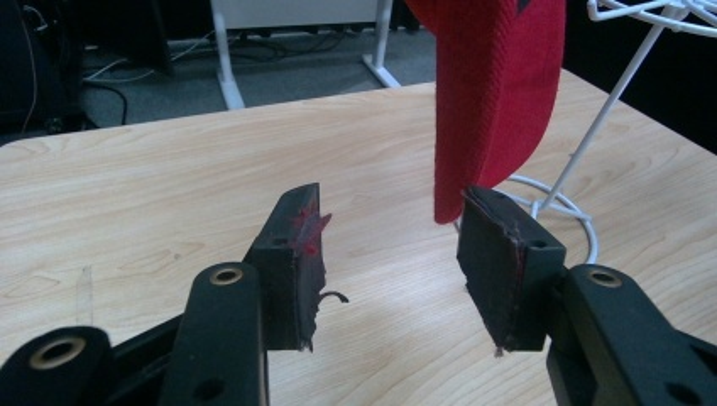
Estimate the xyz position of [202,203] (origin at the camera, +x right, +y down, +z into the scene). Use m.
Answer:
(-0.141, 0.000, 0.330)

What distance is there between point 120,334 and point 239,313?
23.5 centimetres

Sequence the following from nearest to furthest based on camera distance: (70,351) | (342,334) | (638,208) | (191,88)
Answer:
(70,351)
(342,334)
(638,208)
(191,88)

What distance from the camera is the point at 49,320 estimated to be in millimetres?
242

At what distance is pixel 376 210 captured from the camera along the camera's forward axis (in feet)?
1.139

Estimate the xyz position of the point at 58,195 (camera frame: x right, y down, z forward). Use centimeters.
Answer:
(-26.3, -0.7, 31.9)

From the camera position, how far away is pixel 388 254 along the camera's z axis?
31.1 centimetres

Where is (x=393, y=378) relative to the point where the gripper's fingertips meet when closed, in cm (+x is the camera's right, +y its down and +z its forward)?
(1.3, 10.7, 12.6)

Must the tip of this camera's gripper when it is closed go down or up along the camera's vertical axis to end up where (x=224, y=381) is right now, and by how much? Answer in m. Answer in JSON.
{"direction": "down", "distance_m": 0.016}

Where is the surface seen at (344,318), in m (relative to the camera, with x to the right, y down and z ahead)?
(-0.011, 0.083, 0.266)

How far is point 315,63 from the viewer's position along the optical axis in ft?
6.210

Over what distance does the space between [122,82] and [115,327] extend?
5.624ft

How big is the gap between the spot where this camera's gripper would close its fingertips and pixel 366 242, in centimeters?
20.6

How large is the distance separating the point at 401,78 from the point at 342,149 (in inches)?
62.86

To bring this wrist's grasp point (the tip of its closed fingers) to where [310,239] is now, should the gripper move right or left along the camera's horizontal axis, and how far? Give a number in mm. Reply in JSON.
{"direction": "left", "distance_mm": 21}

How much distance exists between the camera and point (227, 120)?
16.76 inches

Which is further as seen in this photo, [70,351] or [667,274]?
[667,274]

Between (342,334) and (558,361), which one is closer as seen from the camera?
(558,361)

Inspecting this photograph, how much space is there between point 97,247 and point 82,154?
0.130 m

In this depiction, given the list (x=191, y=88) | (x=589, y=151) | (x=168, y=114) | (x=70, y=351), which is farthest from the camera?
(x=191, y=88)

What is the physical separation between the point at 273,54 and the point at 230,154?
1.724 m

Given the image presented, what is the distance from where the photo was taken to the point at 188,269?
0.921ft

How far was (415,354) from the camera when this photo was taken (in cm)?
25.2

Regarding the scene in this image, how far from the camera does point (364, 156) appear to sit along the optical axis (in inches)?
15.94

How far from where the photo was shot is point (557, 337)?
72mm

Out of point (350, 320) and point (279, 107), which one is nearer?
point (350, 320)

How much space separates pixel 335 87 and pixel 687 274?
159.6 cm
